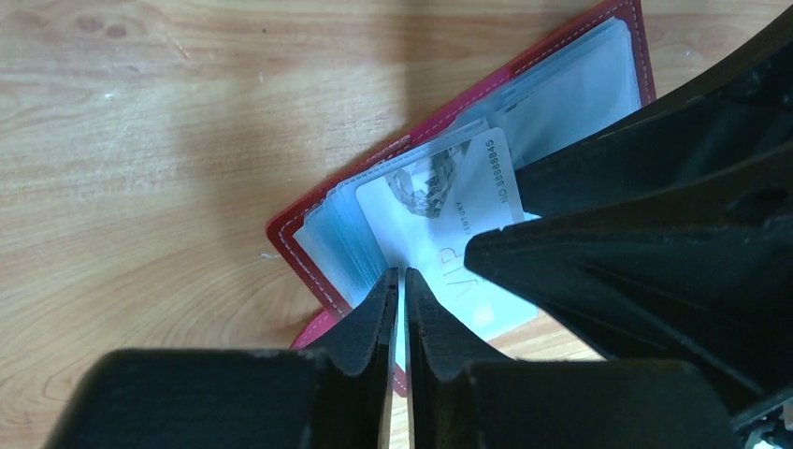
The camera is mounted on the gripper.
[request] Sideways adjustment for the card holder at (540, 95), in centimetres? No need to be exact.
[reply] 5 cm right.
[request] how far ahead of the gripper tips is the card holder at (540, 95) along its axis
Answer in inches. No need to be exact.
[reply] About 2 in, forward only.
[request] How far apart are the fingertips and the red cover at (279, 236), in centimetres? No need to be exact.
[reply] The fingertips are 5 cm from the red cover at (279, 236).
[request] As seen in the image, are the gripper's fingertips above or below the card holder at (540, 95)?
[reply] In the image, the gripper's fingertips are below the card holder at (540, 95).
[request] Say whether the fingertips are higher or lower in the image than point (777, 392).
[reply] The fingertips are higher in the image.
